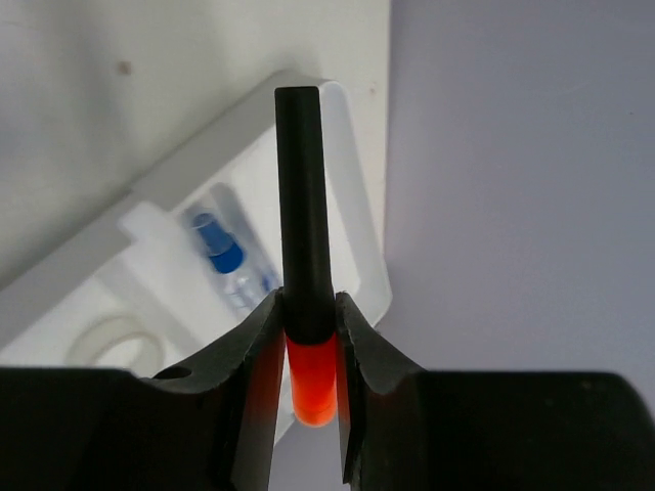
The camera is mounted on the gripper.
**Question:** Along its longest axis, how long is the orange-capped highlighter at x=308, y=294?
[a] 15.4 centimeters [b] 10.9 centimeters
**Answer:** b

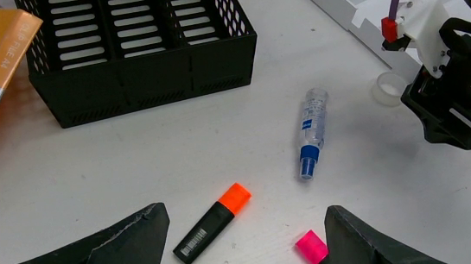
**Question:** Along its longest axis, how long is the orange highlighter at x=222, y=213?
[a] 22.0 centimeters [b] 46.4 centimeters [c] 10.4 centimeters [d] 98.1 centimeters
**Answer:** c

